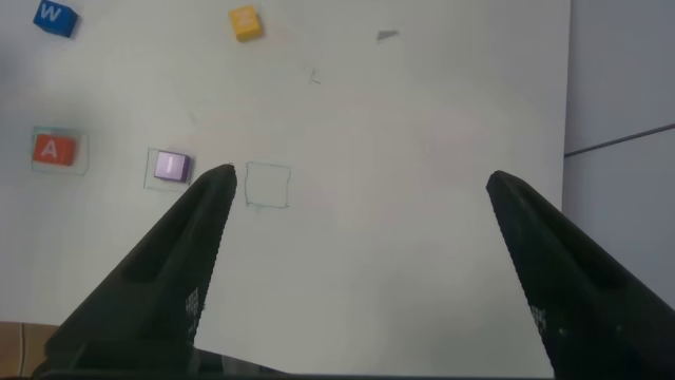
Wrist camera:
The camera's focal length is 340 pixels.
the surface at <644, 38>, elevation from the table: 8.6 centimeters.
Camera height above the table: 39.3 centimeters.
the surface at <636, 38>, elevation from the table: 7.8 centimeters.
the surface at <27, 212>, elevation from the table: 0.0 centimeters.
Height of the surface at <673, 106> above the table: 10.9 centimeters.
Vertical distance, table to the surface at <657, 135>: 9.4 centimeters.
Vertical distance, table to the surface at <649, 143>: 8.7 centimeters.
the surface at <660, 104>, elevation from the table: 9.8 centimeters.
